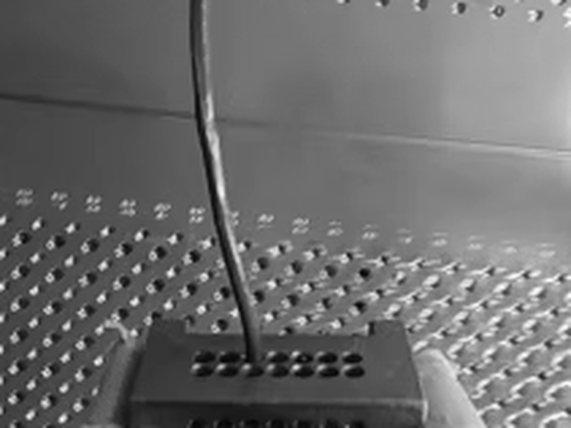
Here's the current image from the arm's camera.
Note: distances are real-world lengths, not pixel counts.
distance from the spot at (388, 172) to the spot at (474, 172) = 4.7 cm
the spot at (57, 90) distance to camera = 45.2 cm
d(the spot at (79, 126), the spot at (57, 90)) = 2.2 cm
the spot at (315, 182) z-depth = 45.8 cm
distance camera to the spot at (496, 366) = 47.8 cm
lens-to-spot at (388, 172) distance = 45.6 cm
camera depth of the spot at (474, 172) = 45.4 cm
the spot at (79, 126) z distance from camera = 45.6 cm
